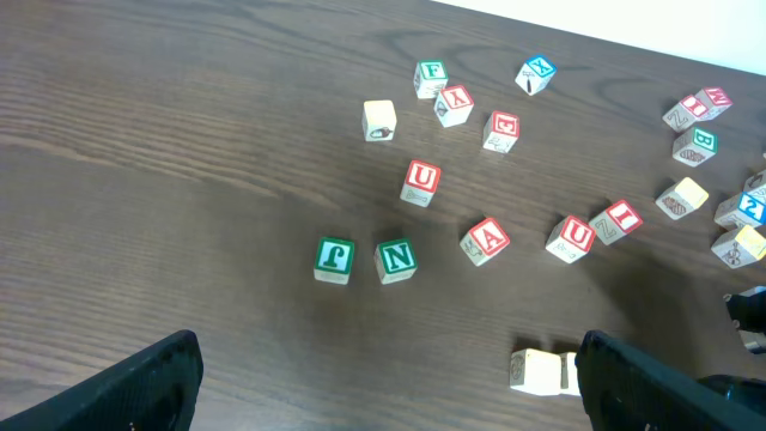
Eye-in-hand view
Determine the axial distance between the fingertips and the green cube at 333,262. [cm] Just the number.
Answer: 20.7
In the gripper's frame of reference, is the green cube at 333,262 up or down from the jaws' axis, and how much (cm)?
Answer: 10.7 down
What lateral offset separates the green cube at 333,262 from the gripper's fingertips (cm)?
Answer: 4.4 to the left
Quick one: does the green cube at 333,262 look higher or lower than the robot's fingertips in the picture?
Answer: higher
